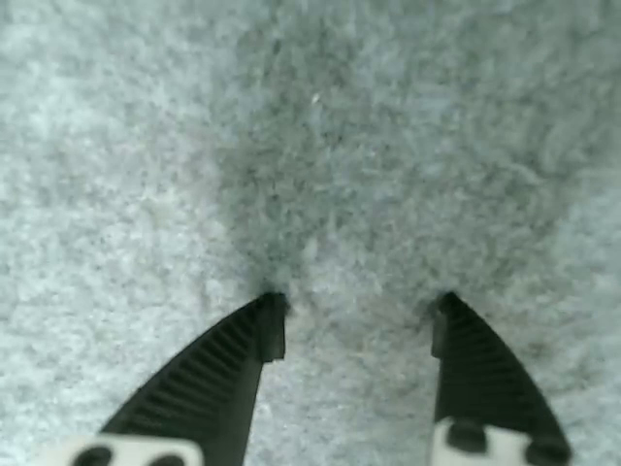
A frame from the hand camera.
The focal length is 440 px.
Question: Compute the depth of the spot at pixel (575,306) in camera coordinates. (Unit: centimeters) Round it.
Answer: 14 cm

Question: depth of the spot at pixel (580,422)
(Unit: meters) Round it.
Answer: 0.17 m

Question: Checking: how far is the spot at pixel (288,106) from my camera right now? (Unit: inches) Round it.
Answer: 4 in

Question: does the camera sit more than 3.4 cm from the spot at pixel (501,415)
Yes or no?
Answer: Yes

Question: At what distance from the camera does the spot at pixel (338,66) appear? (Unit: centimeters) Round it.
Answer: 11 cm

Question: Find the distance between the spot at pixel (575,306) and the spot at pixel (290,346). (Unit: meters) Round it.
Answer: 0.09 m

